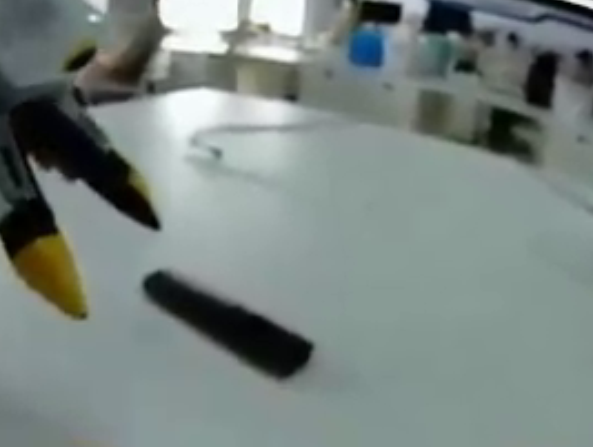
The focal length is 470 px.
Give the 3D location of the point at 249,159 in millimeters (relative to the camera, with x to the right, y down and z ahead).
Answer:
(-73, -101, 731)

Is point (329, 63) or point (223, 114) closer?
point (223, 114)

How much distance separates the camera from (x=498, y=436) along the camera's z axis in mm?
262

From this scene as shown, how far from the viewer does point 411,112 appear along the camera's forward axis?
2.554 m

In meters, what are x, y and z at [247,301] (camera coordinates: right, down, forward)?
(-0.039, 0.063, 0.375)

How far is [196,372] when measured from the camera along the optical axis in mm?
292

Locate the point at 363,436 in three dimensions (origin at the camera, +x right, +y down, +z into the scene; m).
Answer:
(0.041, 0.126, 0.258)

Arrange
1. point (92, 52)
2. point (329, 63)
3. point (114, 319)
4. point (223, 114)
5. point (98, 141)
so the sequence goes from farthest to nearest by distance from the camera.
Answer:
point (329, 63)
point (223, 114)
point (114, 319)
point (98, 141)
point (92, 52)

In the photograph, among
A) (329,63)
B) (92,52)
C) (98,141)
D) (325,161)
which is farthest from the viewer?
(329,63)

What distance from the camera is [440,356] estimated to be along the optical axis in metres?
0.335

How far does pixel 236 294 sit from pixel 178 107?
779 mm

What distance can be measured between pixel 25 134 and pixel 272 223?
0.300 metres

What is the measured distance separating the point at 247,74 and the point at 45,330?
2829mm

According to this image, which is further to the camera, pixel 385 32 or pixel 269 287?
pixel 385 32

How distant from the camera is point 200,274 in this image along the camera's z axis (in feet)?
1.320

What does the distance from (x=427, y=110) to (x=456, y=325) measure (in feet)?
8.293

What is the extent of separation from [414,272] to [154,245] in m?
0.255

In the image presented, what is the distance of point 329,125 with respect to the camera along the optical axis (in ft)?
3.403

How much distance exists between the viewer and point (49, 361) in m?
0.276

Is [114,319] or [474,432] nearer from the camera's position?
[474,432]

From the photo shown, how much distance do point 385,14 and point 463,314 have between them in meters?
4.672

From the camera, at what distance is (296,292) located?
39.7 centimetres

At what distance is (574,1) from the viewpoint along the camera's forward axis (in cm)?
385.4
